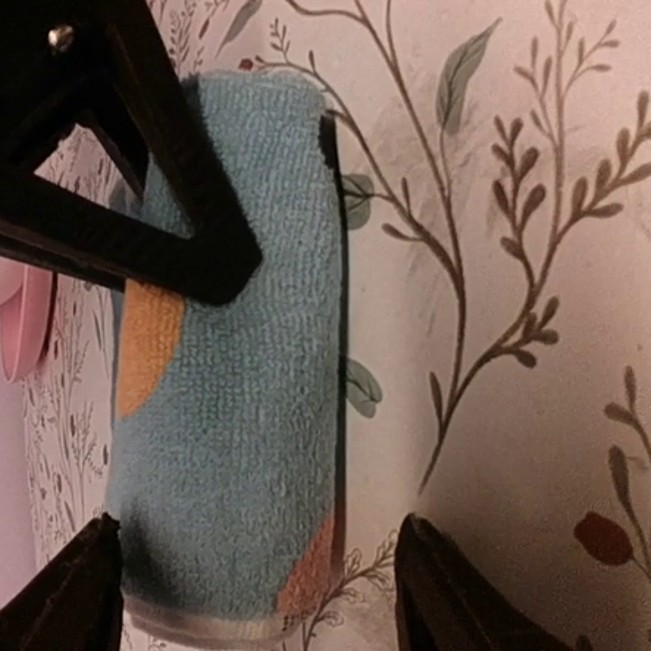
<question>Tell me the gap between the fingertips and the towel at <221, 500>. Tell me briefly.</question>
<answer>Measured at the fingertips, my distance to the towel at <221, 500> is 14 millimeters.</answer>
